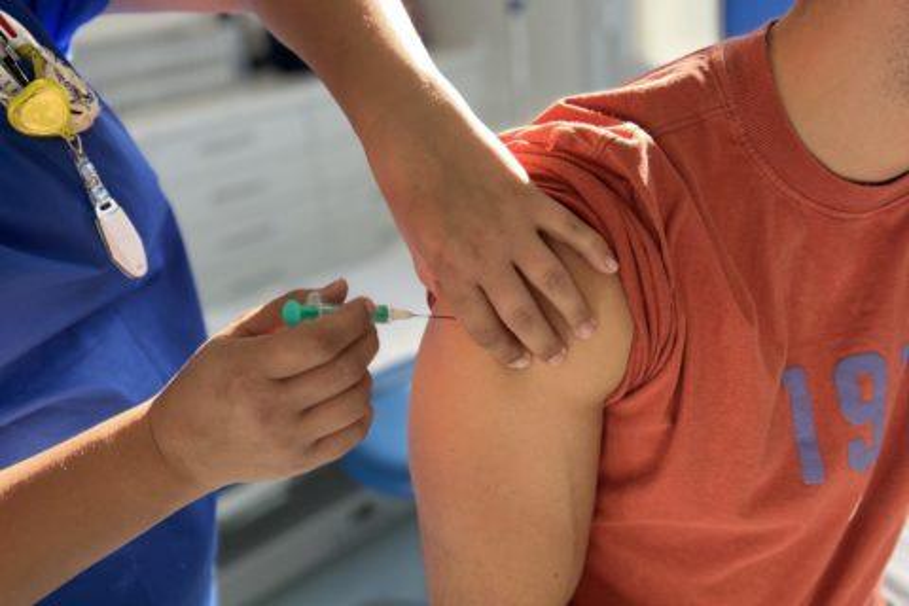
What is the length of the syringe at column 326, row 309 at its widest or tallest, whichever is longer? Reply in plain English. Probably 9.2 cm.
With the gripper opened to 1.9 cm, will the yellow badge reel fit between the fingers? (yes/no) no
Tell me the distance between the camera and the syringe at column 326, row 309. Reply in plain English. 80.6 cm.
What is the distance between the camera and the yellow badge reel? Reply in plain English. Approximately 86.1 cm.
